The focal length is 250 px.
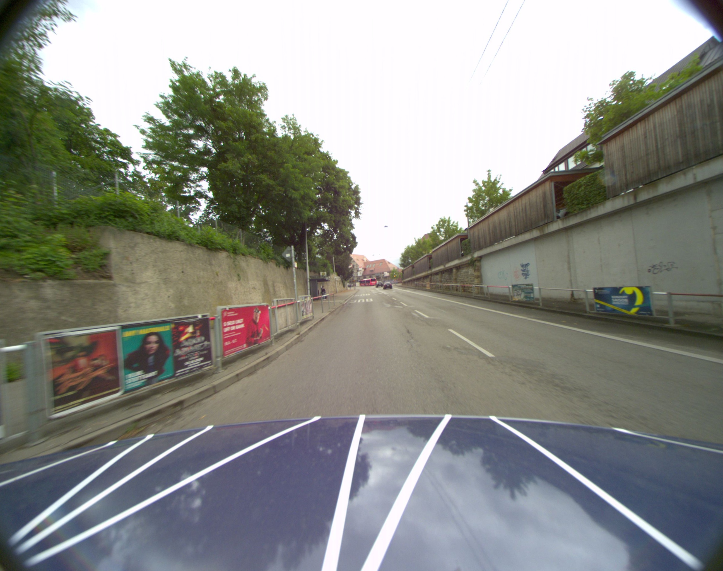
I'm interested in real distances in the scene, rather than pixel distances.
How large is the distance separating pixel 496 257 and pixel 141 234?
20343 mm

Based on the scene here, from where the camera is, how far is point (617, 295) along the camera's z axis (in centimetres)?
841

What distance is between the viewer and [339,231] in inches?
1173

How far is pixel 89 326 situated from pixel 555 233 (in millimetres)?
18026

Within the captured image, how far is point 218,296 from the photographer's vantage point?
10.9 meters

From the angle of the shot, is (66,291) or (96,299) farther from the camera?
(96,299)

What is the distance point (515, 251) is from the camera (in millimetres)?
16656

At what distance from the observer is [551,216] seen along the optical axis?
14.5 meters

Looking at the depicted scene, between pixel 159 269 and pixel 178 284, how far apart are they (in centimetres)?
83

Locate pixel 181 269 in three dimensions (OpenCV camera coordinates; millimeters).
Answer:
(-6460, -674, 9031)

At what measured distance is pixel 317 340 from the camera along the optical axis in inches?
320

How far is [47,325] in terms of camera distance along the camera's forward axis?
5.08 m

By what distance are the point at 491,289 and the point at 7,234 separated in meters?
23.3

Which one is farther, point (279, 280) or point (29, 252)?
point (279, 280)

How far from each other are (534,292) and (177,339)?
17282 millimetres

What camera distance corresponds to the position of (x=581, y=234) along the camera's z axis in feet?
37.7

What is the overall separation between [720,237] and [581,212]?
452 centimetres

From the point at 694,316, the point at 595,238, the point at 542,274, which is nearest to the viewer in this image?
the point at 694,316

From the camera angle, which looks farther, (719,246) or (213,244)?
(213,244)

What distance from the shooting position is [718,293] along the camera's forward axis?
23.5 feet

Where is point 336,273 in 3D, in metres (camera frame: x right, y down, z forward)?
(-6.31, -3.72, 61.53)

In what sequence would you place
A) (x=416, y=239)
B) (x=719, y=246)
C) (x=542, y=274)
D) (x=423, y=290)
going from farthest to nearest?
(x=416, y=239), (x=423, y=290), (x=542, y=274), (x=719, y=246)

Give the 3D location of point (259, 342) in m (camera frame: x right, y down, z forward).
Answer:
(-2.38, 1.24, 5.85)
